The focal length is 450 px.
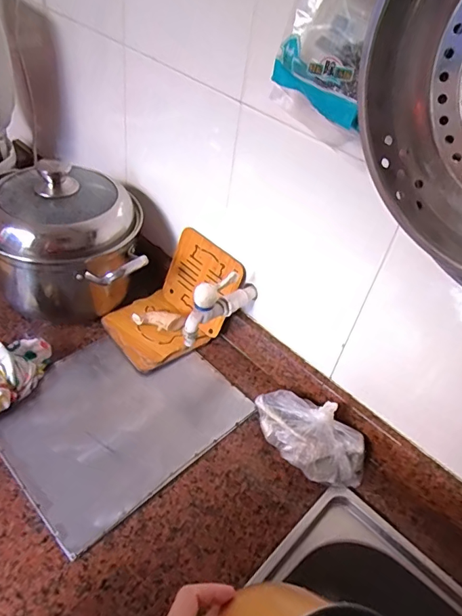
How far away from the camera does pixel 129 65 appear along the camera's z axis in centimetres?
69.3

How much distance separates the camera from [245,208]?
654 millimetres

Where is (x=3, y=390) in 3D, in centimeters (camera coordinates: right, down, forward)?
(-29.9, 10.9, 59.5)

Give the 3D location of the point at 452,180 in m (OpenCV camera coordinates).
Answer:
(0.199, -0.114, 0.406)

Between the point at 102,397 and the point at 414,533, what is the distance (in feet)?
1.501

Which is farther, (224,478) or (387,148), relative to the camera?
(224,478)

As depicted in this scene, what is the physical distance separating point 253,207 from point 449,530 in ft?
1.648

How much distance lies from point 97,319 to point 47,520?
0.315 m

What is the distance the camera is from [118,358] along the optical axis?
707 millimetres

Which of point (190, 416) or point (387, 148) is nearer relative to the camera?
point (387, 148)

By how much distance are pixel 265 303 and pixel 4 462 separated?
419 millimetres

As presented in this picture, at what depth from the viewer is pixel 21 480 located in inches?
22.04

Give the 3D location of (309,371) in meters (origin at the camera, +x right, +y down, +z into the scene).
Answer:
(0.116, 0.094, 0.671)

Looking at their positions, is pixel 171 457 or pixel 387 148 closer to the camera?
pixel 387 148

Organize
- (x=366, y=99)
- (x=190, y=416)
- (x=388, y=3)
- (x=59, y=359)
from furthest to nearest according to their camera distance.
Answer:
(x=190, y=416) → (x=59, y=359) → (x=366, y=99) → (x=388, y=3)

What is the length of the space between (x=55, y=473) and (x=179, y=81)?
0.636 metres

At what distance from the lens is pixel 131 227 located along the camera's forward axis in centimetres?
71.4

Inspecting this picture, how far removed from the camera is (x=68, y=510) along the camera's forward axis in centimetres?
54.3

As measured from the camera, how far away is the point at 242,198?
0.647 metres

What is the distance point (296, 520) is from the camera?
1.872 ft

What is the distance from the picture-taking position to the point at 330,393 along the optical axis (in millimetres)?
653

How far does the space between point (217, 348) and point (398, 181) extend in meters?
0.424

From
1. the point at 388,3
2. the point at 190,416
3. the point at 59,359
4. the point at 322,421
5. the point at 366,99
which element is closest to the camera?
the point at 388,3
